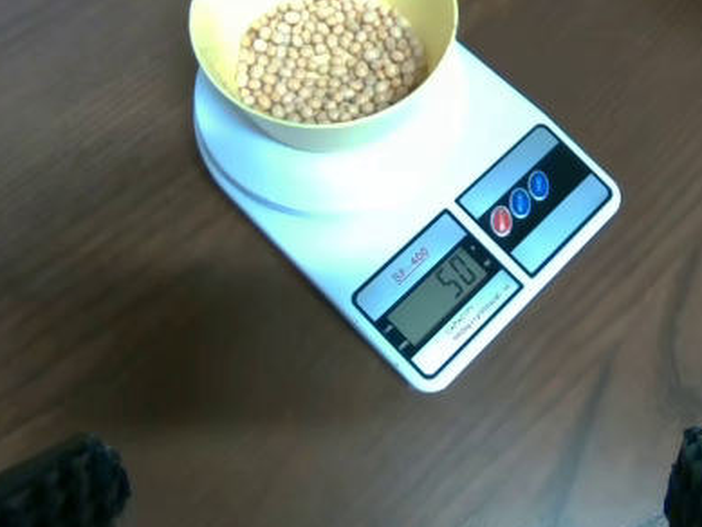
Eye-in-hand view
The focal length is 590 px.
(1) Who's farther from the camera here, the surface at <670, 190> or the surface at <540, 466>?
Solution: The surface at <670, 190>, by depth.
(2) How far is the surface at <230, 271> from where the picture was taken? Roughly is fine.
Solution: Close to 31 centimetres.
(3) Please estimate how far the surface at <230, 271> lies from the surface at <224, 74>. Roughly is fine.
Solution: The distance is about 10 centimetres.
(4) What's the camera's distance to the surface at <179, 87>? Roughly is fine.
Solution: Its depth is about 35 centimetres.
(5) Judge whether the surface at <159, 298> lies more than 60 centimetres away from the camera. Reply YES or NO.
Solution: NO
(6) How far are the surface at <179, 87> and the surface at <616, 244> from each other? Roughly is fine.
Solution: About 26 centimetres.
